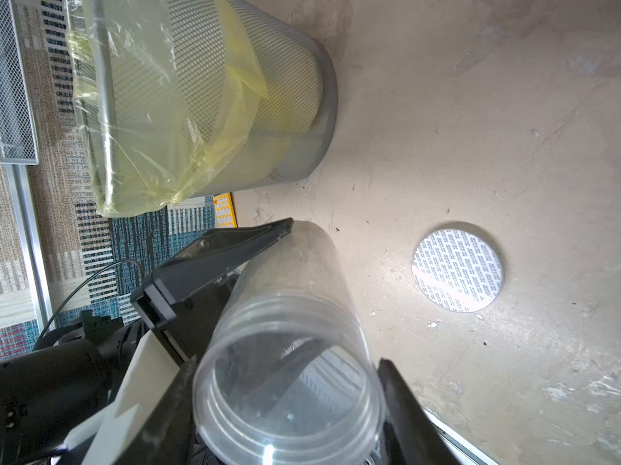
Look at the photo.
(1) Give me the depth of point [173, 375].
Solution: 0.142 meters
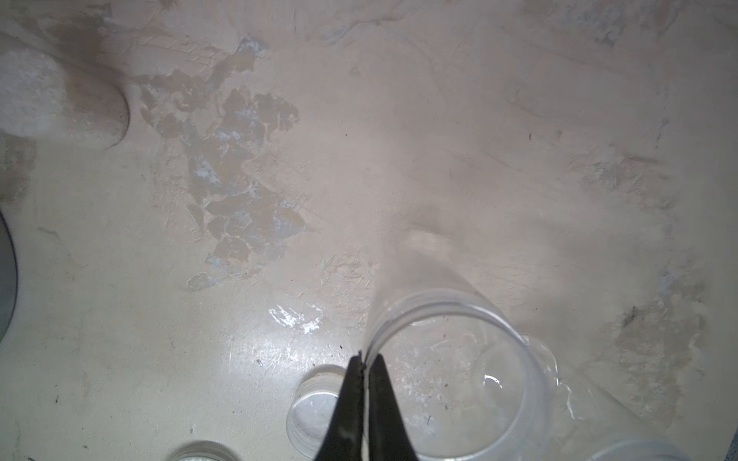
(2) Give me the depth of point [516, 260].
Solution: 0.230 meters
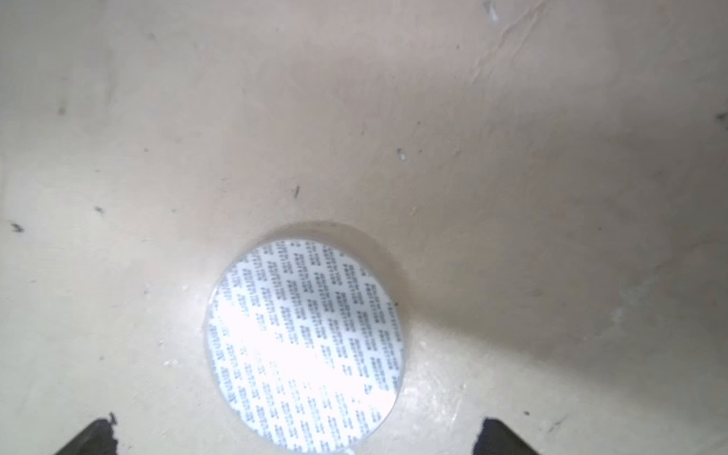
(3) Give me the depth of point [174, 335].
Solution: 0.163 meters
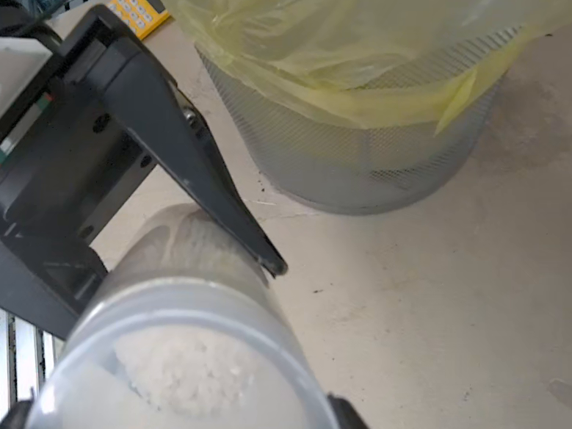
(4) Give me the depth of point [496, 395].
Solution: 0.395 meters
